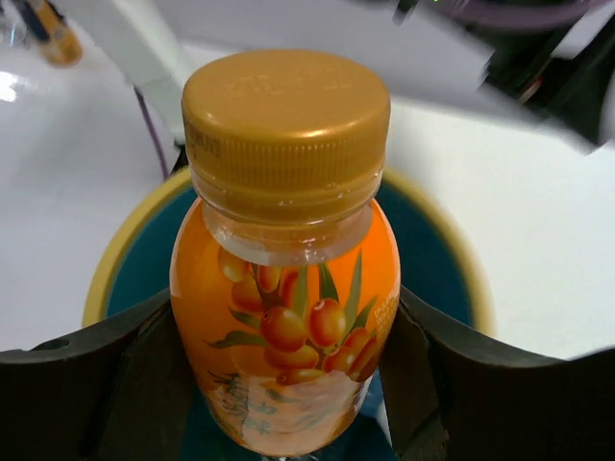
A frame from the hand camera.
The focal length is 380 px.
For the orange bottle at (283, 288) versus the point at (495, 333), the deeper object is the point at (495, 333).
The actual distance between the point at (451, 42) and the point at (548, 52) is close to thirty-six centimetres.
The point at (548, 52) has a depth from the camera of thirty centimetres.
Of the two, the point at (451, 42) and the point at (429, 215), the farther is the point at (451, 42).
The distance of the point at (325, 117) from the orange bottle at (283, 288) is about four centimetres.
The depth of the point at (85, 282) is forty-nine centimetres.
